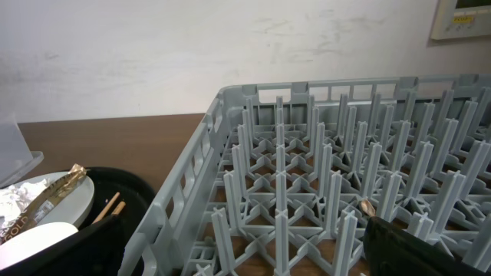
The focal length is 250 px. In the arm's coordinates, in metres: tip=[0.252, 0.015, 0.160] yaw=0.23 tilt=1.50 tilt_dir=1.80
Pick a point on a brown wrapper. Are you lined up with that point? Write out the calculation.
Brown wrapper: pixel (58, 190)
Where the gripper would land if lowered vertically: below the image
Gap right in the image ≈ -0.297 m
Gap up in the image ≈ 0.222 m
Image right, in the arm's axes = (cos(yaw), sin(yaw)) = (cos(0.23), sin(0.23)) = (0.974, 0.228)
Image up, in the arm's axes = (-sin(yaw), cos(yaw)) = (-0.228, 0.974)
Move = gap right · image right + gap up · image up = -0.297 · (0.974, 0.228) + 0.222 · (-0.228, 0.974) = (-0.340, 0.149) m
New position = tip + move = (0.252, 0.015) + (-0.340, 0.149) = (-0.088, 0.164) m
Distance to move = √((-0.340)² + 0.149²) = 0.371 m
Lined up (within 0.02 m)? 0.371 ≥ 0.02, so no
